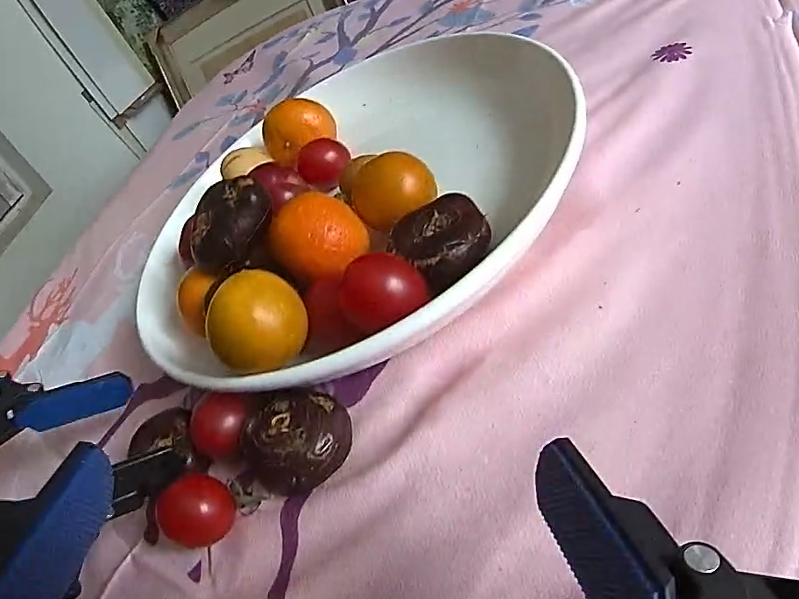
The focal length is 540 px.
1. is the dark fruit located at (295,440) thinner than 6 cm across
yep
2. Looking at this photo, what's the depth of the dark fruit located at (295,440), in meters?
0.183 m
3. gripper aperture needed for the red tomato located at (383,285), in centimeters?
2.9 cm
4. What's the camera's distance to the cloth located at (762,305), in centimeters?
13.2 cm
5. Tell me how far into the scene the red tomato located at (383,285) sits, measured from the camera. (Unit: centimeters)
17.8 cm
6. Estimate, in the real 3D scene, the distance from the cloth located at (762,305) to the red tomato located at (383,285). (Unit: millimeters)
130 mm
